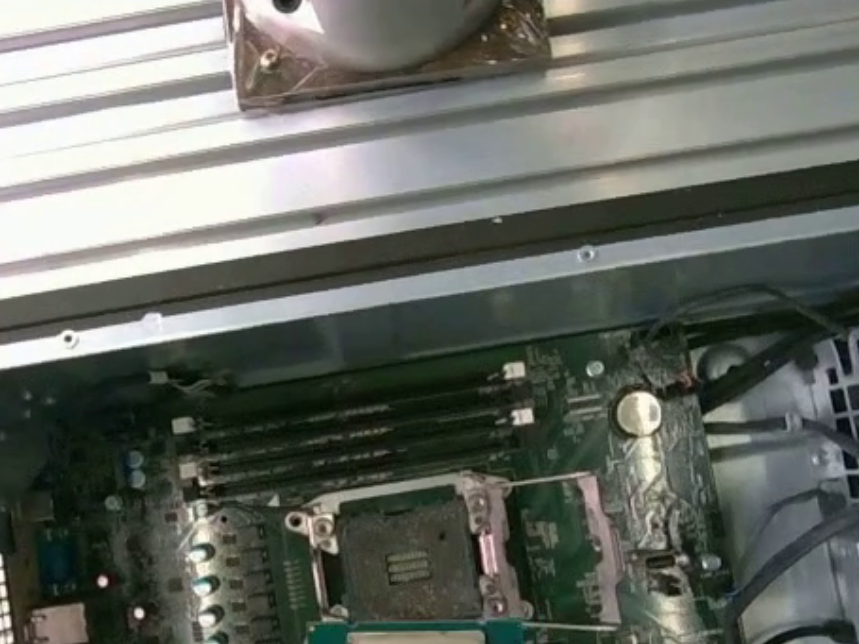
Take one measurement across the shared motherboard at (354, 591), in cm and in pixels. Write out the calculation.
Actual size: about 30.1 cm
Edges: (29, 620), (721, 559)
Apparent size = sqrt((721 - 29)^2 + (620 - 559)^2) = 695 px
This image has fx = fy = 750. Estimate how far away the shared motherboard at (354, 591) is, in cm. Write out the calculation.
Distance from the camera = focal length * actual size / apparent size = 750 * 30.1 / 695 = 32.5 cm
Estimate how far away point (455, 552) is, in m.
0.33
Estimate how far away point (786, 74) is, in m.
0.37
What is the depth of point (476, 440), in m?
0.34
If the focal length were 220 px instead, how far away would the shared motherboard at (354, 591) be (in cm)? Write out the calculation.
Distance from the camera = focal length * actual size / apparent size = 220 * 30.1 / 695 = 9.5 cm
